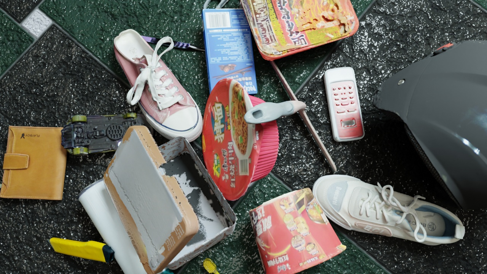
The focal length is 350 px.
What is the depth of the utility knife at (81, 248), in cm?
58.6
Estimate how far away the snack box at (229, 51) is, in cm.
63.1
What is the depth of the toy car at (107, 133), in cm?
62.4
